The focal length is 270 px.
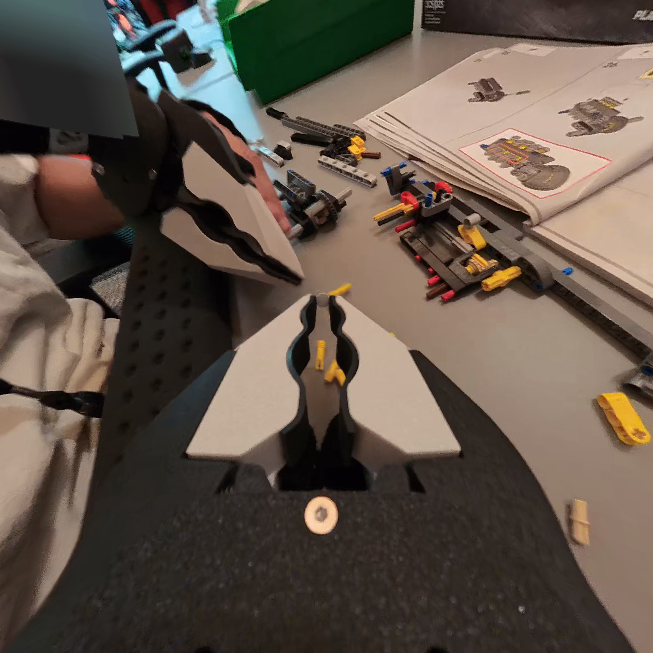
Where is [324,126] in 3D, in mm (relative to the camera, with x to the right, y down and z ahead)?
(-2, -248, 339)

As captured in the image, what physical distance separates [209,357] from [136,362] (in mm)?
64

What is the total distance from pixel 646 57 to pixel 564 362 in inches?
11.28

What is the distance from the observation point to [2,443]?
18.0cm

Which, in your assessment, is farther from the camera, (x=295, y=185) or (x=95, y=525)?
(x=295, y=185)

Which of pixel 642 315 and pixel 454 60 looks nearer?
pixel 642 315

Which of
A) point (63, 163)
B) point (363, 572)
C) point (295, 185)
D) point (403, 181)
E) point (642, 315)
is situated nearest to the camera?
point (363, 572)

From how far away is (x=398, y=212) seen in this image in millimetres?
227

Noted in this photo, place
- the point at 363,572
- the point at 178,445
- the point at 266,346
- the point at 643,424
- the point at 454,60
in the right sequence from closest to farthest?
the point at 363,572, the point at 178,445, the point at 266,346, the point at 643,424, the point at 454,60

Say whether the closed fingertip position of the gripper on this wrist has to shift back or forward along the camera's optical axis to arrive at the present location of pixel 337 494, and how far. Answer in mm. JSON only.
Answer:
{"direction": "back", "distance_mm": 100}

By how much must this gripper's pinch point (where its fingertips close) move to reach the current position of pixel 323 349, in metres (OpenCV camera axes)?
(-0.001, 0.031, 0.037)

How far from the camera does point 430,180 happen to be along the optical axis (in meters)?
0.25

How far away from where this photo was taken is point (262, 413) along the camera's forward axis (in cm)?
7.3

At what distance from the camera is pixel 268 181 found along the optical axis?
0.20 m

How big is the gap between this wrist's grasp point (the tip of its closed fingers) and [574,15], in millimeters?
428

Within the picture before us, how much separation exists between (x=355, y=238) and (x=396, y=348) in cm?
16.7

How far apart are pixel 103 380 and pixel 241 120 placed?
431mm

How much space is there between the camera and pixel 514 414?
0.14 metres

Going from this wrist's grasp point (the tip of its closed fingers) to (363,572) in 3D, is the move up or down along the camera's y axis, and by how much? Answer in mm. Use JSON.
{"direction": "down", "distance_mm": 54}

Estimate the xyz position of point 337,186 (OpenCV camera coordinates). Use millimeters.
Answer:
(11, -146, 287)

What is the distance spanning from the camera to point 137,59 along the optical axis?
0.84m

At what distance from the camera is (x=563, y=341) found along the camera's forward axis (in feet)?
0.51

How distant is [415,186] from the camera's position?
0.790 ft

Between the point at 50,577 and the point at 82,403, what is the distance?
0.11 meters

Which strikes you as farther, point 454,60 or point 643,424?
point 454,60

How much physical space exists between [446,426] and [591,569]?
0.11 metres

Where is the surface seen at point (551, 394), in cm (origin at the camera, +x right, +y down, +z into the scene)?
(11.8, 3.6, 14.4)
